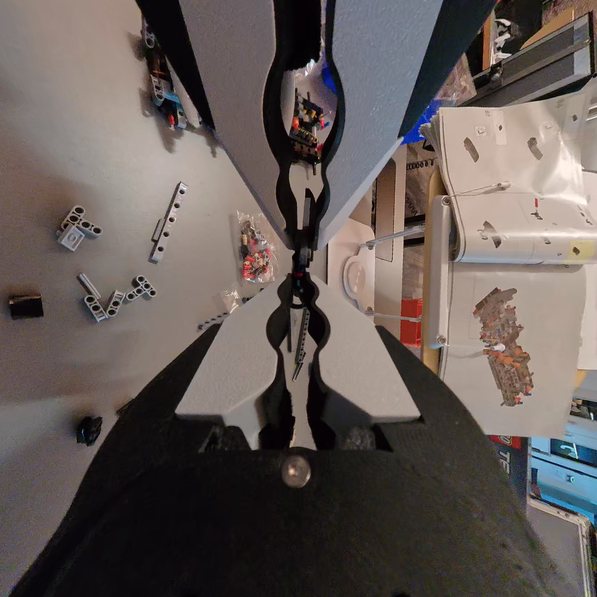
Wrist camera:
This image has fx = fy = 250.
* **more distant of the spot at (233, 104) / the spot at (520, 477):** The spot at (520, 477)
* **farther item, the spot at (546, 129) vs the spot at (347, 339):** The spot at (546, 129)
* **lens-to-spot at (38, 182) distance:** 7in
* **camera depth of the spot at (273, 390):** 3in
